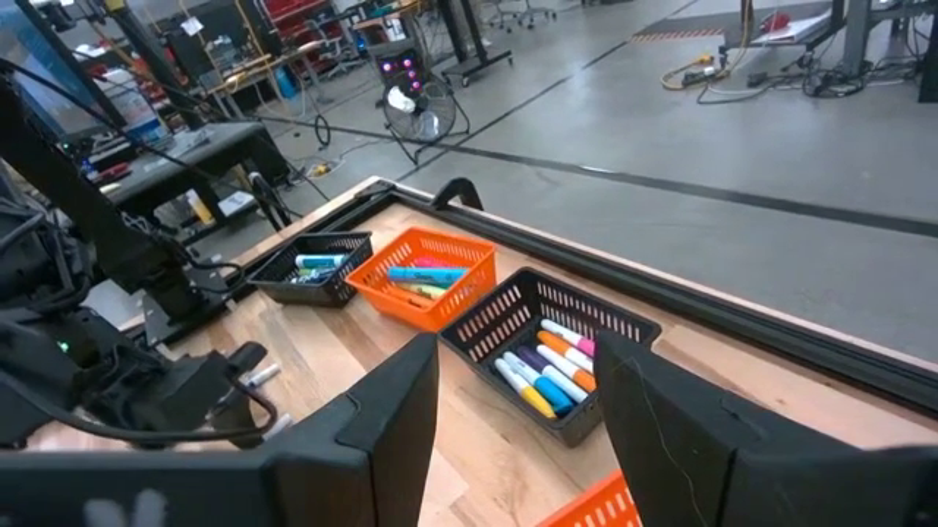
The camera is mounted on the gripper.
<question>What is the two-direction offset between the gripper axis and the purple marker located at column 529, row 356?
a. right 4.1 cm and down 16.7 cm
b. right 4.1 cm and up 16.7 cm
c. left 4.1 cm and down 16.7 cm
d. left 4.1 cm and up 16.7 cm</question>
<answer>a. right 4.1 cm and down 16.7 cm</answer>
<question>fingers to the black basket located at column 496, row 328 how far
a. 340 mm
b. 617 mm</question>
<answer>a. 340 mm</answer>
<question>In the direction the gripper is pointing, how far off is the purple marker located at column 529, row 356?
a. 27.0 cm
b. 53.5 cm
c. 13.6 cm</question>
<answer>a. 27.0 cm</answer>
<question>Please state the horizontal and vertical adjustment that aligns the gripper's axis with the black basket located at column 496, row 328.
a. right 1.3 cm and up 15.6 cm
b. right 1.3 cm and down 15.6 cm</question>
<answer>b. right 1.3 cm and down 15.6 cm</answer>
